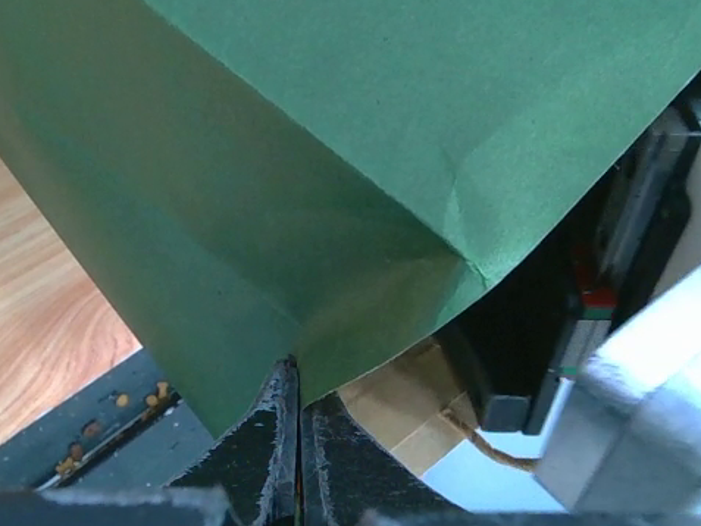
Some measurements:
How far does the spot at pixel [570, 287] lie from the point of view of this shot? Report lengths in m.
The camera is 0.153m from the spot at pixel [570, 287].
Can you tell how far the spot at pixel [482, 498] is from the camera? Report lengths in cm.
48.3cm or so.
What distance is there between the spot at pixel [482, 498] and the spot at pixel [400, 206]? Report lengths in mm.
I'd say 426mm.
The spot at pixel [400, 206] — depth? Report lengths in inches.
Its depth is about 4.4in.
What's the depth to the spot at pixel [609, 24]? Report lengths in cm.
Looks like 11.2cm.
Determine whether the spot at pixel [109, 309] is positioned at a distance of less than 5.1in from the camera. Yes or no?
No
